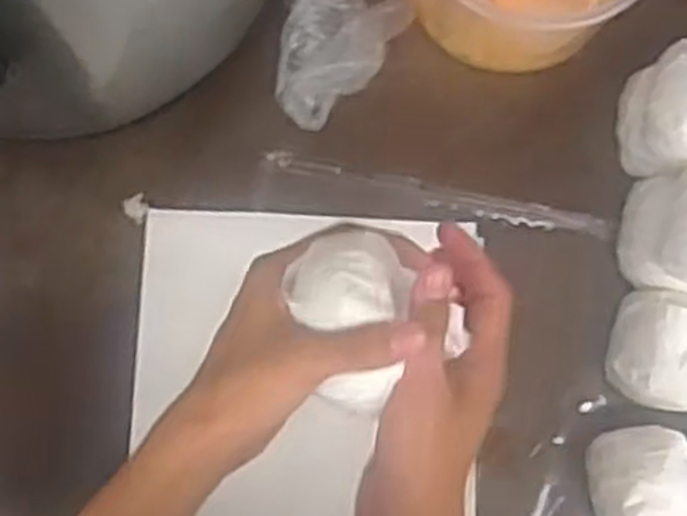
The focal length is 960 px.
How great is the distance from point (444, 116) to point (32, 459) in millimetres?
421

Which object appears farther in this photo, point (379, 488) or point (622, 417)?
point (622, 417)

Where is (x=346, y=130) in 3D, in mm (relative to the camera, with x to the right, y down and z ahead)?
(2, -99, 754)

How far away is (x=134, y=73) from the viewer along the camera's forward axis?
71.0 cm

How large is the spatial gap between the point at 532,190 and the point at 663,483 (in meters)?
0.254

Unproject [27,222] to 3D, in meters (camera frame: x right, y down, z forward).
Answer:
(-0.241, -0.027, 0.720)

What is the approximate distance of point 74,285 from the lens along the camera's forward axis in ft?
2.359

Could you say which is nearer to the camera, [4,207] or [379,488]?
[379,488]

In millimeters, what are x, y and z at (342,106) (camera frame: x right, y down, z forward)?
(-1, -117, 749)

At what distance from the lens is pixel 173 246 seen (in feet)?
2.413

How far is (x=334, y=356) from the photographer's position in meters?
0.438

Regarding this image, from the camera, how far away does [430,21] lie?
0.757 metres

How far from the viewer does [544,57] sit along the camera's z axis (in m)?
0.751

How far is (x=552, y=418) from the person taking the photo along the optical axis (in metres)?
0.730

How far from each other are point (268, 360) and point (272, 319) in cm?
2.1

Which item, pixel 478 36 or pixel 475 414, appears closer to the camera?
pixel 475 414

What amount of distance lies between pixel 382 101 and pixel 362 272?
13.02 inches

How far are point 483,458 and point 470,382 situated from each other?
270 mm

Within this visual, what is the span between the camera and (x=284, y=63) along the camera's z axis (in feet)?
2.369

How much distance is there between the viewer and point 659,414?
28.92 inches

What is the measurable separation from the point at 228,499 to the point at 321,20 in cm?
35.9
